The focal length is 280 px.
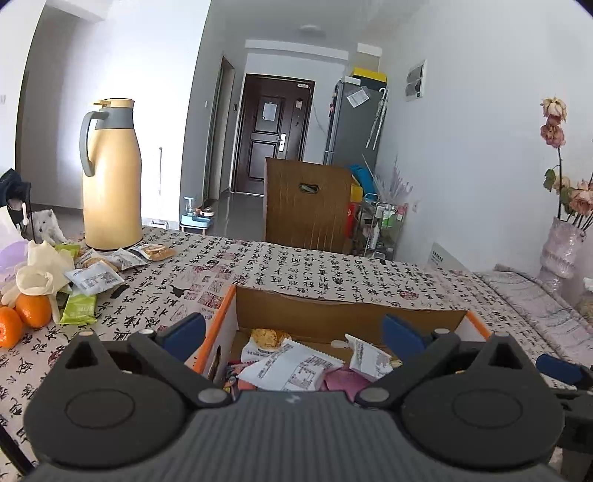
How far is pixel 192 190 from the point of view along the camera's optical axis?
293.9cm

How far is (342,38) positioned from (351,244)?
3.116 meters

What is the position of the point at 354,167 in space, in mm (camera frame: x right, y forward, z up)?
(606, 2694, 813)

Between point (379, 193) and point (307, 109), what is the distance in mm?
2535

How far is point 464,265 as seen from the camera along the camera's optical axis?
120.5 cm

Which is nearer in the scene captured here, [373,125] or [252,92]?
[373,125]

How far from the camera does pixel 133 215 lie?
1.676 feet

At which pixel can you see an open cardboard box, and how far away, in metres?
[348, 313], 0.332 metres

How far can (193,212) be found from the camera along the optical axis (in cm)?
276.2

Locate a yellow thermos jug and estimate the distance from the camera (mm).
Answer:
(111, 178), 442 mm

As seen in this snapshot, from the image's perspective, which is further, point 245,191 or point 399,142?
point 245,191

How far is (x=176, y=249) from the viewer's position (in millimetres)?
552

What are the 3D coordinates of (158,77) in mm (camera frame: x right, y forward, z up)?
(-1328, 2106, 1659)

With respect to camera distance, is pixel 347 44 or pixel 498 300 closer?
pixel 498 300

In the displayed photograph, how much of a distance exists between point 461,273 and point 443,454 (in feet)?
2.484

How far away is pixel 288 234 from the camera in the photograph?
3.859ft

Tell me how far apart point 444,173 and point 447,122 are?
13.33 inches

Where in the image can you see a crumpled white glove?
(38,270)

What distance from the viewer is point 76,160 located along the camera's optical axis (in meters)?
2.327

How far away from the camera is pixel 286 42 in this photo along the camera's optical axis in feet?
11.590

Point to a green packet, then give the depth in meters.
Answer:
(78,307), 0.280 meters
